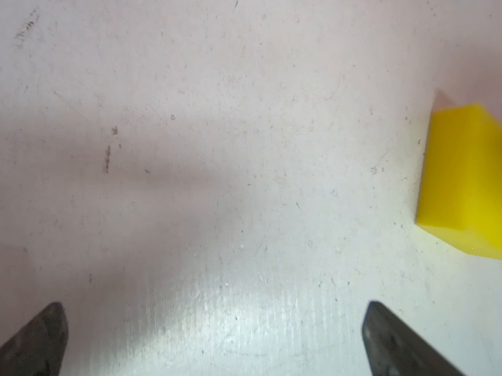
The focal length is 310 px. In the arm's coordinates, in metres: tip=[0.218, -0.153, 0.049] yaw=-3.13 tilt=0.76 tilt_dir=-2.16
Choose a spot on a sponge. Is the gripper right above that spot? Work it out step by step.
Sponge: at (471, 181)
Going straight down, the gripper lands at: (164, 288)
Error right in the picture ≈ 0.194 m
Error up in the picture ≈ 0.043 m
Picture right, in the arm's axes = (cos(yaw), sin(yaw)) = (cos(-3.13), sin(-3.13)) = (-1.000, -0.012)
Picture up, in the arm's axes = (-sin(yaw), cos(yaw)) = (0.012, -1.000)
Move = error right × picture right + error up × picture up = 0.194 × (-1.000, -0.012) + 0.043 × (0.012, -1.000) = (-0.193, -0.045) m
Goal = tip + move = (0.218, -0.153) + (-0.193, -0.045) = (0.025, -0.198) m
Distance to move = √((-0.193)² + (-0.045)²) = 0.198 m
Lined up (within 0.02 m)? 0.198 ≥ 0.02, so no
